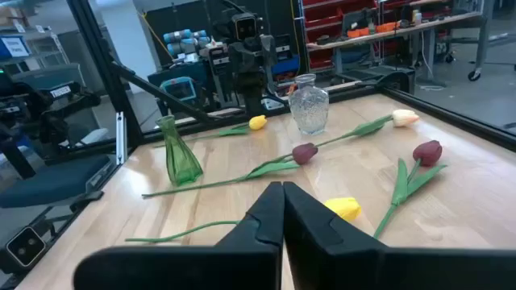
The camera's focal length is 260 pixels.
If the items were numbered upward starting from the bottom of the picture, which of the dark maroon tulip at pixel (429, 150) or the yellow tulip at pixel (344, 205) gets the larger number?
The dark maroon tulip.

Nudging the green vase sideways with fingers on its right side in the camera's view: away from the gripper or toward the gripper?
Away from the gripper.

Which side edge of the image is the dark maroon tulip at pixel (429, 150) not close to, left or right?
Left.

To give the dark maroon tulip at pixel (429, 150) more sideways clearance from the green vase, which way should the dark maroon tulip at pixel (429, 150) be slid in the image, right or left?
Right.

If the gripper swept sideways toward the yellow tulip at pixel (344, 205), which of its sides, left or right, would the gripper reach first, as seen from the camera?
Left.

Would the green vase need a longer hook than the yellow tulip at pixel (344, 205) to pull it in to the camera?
Yes.

